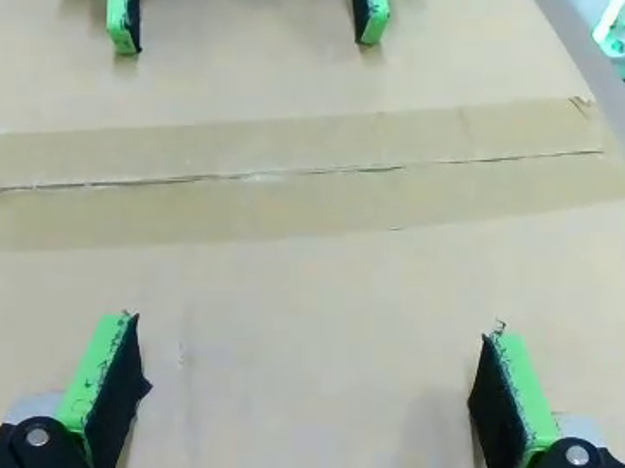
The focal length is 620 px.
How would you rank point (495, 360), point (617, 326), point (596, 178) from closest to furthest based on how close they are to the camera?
point (495, 360) → point (617, 326) → point (596, 178)

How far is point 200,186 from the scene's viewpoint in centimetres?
18.3

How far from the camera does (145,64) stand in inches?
8.28

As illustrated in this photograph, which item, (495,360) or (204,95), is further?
(204,95)

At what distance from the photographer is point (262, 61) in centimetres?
21.5

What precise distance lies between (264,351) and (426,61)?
125 millimetres

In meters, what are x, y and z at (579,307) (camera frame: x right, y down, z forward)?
(0.076, 0.022, 0.168)

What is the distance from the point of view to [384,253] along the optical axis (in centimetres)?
17.5

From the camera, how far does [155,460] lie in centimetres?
13.7

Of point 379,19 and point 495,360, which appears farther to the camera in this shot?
point 379,19

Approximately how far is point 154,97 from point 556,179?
0.450 feet

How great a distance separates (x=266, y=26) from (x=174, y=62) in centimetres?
3.9

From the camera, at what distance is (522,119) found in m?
0.208

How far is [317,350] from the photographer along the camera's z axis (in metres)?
0.157

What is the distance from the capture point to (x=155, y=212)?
7.00 inches

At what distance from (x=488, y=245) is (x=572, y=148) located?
56mm

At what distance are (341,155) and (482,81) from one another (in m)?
0.065

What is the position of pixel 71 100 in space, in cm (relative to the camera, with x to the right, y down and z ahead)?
(-8.2, -4.5, 19.9)

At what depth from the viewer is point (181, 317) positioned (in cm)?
15.9

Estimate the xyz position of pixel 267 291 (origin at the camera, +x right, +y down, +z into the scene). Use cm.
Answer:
(-1.2, 1.5, 16.6)

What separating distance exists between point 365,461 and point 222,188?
0.089 meters

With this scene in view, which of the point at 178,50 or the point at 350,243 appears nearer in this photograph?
the point at 350,243

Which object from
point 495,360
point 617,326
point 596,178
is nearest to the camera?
point 495,360
